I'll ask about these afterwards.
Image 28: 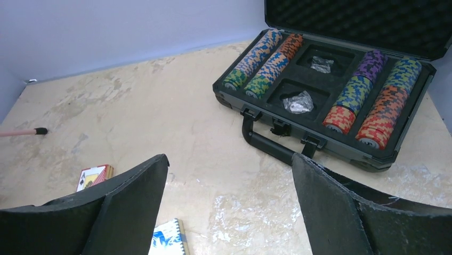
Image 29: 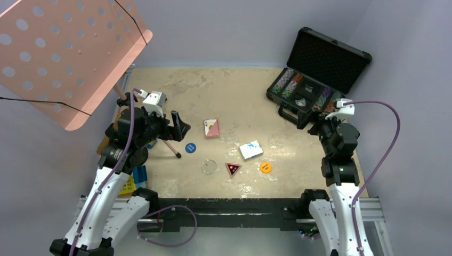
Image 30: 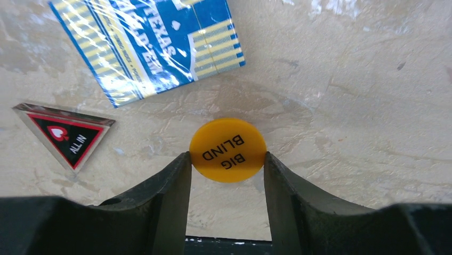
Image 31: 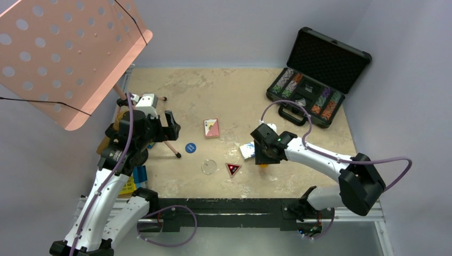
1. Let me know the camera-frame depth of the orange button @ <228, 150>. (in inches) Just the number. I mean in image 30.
5.5
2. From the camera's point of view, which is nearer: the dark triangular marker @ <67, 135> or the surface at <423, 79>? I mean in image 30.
surface at <423, 79>
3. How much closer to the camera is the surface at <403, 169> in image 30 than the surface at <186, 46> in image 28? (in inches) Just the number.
17.9
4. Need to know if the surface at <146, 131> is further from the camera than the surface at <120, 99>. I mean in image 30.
yes
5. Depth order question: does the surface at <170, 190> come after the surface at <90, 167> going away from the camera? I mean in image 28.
no
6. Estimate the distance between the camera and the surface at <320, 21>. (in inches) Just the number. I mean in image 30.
5.5
